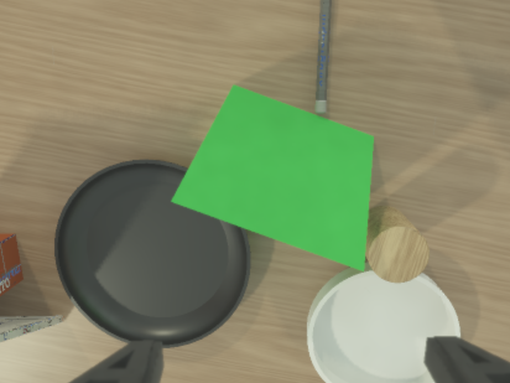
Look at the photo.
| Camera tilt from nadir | 13 degrees |
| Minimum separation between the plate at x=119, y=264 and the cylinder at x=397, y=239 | 10 cm |
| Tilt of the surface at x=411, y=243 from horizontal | 0 degrees |
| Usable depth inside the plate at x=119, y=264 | 2 cm |
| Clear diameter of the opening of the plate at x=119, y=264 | 18 cm |
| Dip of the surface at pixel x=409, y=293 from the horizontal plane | 0 degrees |
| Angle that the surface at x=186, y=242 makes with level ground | 0 degrees |
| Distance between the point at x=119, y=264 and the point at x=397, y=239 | 26 cm |
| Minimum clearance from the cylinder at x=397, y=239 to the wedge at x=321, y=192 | 2 cm |
